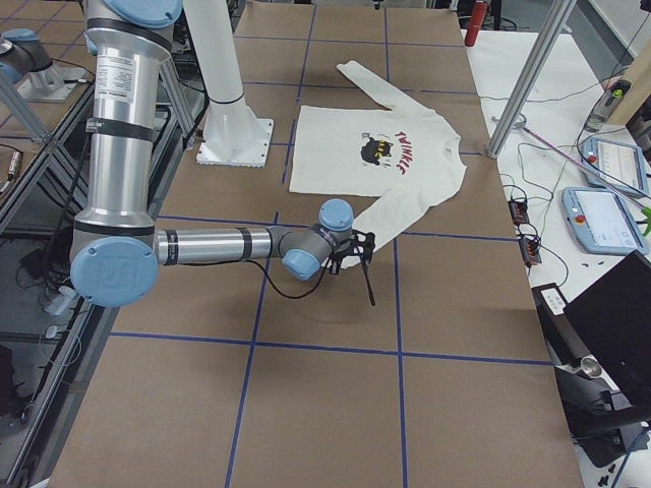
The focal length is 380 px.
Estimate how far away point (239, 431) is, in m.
0.903
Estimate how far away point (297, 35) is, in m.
1.979
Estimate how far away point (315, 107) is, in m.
1.632
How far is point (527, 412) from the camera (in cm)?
92.8
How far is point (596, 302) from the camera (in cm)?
91.2
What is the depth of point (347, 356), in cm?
100.5
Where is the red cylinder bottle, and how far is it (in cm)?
(478, 16), 198.5 cm
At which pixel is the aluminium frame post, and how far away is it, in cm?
(556, 18), 101.8 cm
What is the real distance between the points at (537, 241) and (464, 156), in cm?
41.3
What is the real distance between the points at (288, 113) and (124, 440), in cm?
127.5
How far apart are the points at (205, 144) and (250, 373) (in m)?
0.905
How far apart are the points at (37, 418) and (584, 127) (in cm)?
271.4
